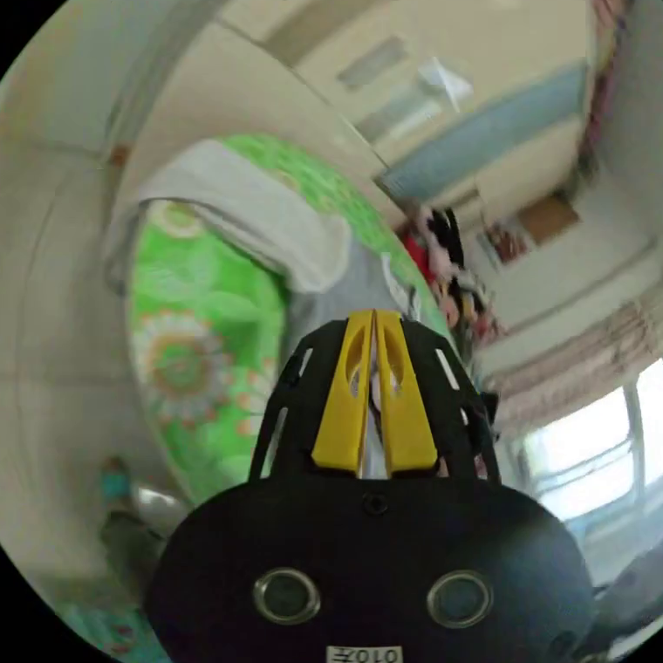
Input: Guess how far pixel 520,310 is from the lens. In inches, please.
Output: 80.9
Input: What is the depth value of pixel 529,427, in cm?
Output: 181.3
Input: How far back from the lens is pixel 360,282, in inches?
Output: 21.7
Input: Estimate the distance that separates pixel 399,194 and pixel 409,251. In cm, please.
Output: 39.3
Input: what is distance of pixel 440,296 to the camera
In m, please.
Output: 1.982
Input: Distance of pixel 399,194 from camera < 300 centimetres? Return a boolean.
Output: True
